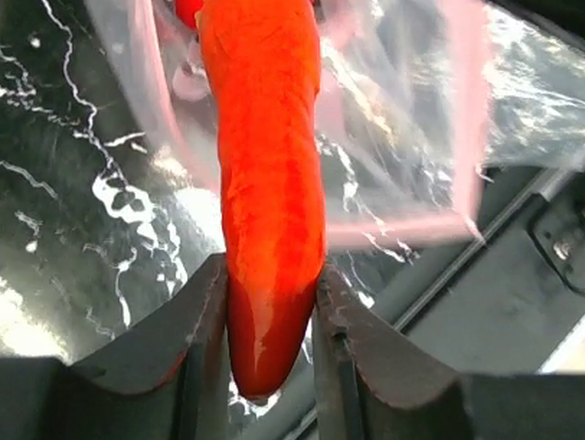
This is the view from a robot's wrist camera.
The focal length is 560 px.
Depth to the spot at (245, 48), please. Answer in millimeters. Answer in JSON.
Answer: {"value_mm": 167}
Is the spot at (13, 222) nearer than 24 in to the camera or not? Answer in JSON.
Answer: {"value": true}
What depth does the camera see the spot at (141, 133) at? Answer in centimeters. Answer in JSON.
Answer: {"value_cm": 36.5}
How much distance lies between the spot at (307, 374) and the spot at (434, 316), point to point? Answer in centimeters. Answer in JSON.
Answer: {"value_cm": 11.3}
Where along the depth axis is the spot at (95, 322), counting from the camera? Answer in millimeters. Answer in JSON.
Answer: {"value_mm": 367}
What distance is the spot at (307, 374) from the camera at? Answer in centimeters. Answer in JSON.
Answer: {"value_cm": 42.5}
